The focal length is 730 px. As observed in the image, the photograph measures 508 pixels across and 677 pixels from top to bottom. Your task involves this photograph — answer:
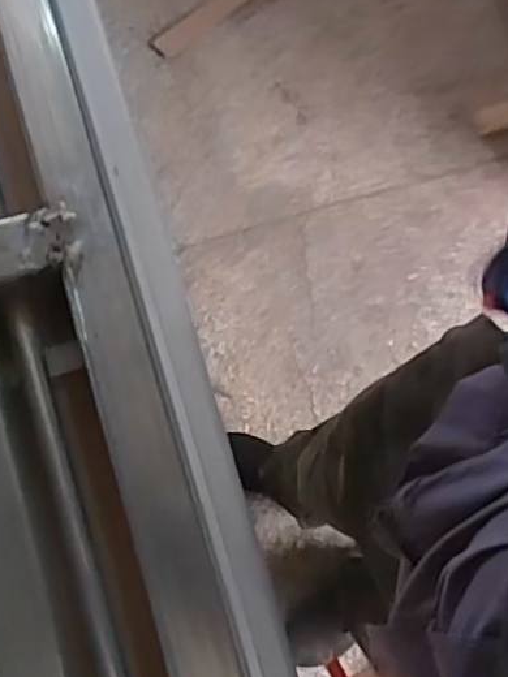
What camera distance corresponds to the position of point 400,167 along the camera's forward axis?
1642mm

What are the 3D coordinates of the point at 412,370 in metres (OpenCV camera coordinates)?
(0.126, 0.032, 0.639)

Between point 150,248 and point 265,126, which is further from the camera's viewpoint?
point 265,126

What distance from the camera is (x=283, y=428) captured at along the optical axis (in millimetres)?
1419

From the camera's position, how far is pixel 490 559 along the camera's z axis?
0.409m

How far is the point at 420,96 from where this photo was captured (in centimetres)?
167.3

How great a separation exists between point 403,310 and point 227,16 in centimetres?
75.1

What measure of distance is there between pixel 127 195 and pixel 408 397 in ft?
1.017

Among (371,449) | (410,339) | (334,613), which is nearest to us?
(371,449)

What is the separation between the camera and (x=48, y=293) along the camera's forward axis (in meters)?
0.459

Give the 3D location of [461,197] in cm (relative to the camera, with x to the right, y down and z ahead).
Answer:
(40.3, -26.9, 163.1)

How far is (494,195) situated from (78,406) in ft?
4.428

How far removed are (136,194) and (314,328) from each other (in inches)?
42.61

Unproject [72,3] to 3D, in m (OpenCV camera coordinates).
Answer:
(-0.125, -0.219, 0.510)

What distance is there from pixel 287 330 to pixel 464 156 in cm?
51.8

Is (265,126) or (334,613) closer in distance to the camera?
(334,613)

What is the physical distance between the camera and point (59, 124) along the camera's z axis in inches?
18.02

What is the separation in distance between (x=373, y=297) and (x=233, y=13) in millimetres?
708

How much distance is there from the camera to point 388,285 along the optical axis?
1545 mm

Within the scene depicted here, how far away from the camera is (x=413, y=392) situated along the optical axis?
24.57 inches

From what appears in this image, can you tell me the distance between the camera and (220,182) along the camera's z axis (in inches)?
61.43

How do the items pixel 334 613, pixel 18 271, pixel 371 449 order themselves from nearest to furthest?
pixel 18 271, pixel 371 449, pixel 334 613
